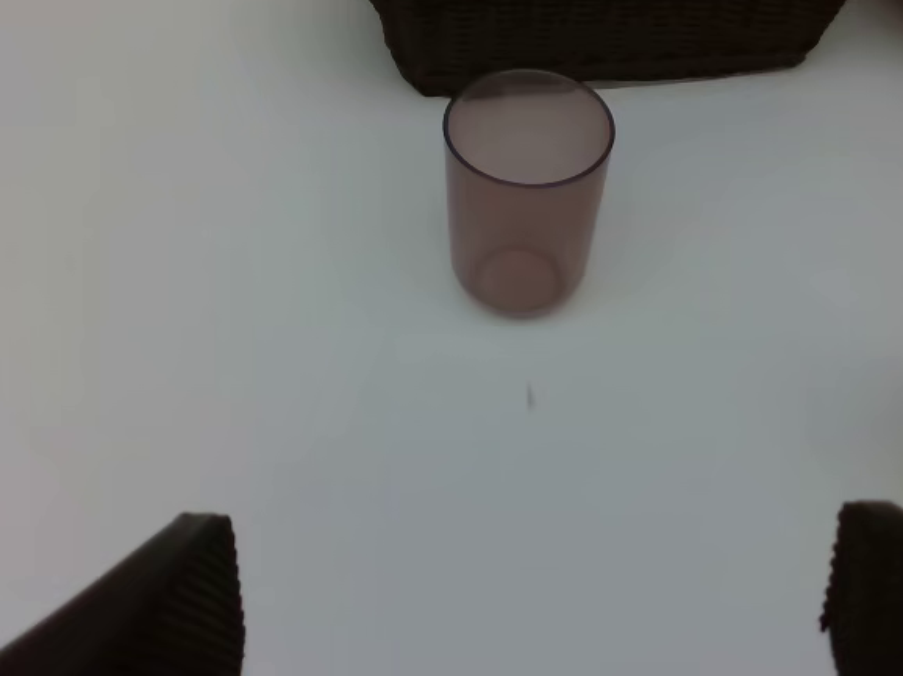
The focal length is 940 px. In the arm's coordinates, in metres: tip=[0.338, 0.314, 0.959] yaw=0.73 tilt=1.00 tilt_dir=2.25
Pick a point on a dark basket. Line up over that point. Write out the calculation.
Dark basket: pixel (585, 3)
Spot straight below the gripper: below the picture
Error right in the picture ≈ 0.052 m
Error up in the picture ≈ 0.347 m
Picture right, in the arm's axes = (cos(yaw), sin(yaw)) = (cos(0.73), sin(0.73)) = (0.745, 0.667)
Picture up, in the arm's axes = (-sin(yaw), cos(yaw)) = (-0.667, 0.745)
Move = error right * picture right + error up * picture up = 0.052 * (0.745, 0.667) + 0.347 * (-0.667, 0.745) = (-0.193, 0.293) m
New position = tip + move = (0.338, 0.314) + (-0.193, 0.293) = (0.145, 0.607) m
Distance to move = sqrt((-0.193)^2 + 0.293^2) = 0.351 m
Lined up to begin with (within 0.02 m)? 0.351 >= 0.02, so no
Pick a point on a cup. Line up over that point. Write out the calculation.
Cup: pixel (528, 133)
Spot straight below the gripper: below the picture
Error right in the picture ≈ 0.020 m
Error up in the picture ≈ 0.240 m
Picture right, in the arm's axes = (cos(yaw), sin(yaw)) = (cos(0.73), sin(0.73)) = (0.745, 0.667)
Picture up, in the arm's axes = (-sin(yaw), cos(yaw)) = (-0.667, 0.745)
Move = error right * picture right + error up * picture up = 0.020 * (0.745, 0.667) + 0.240 * (-0.667, 0.745) = (-0.145, 0.192) m
New position = tip + move = (0.338, 0.314) + (-0.145, 0.192) = (0.193, 0.506) m
Distance to move = sqrt((-0.145)^2 + 0.192^2) = 0.241 m
Lined up to begin with (within 0.02 m)? 0.241 >= 0.02, so no
